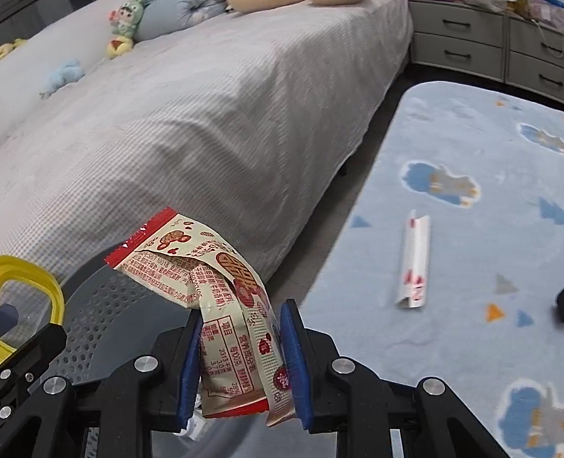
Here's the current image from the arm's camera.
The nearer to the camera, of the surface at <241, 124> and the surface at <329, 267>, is the surface at <329, 267>.
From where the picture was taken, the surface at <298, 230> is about 74.0 cm away.
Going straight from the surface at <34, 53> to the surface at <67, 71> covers 29.6 cm.
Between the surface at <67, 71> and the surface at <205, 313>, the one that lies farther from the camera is the surface at <67, 71>.
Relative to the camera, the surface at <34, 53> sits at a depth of 105.0 cm.
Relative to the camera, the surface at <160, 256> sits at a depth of 12.7 cm.
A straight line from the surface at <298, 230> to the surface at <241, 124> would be 32.9 cm long.
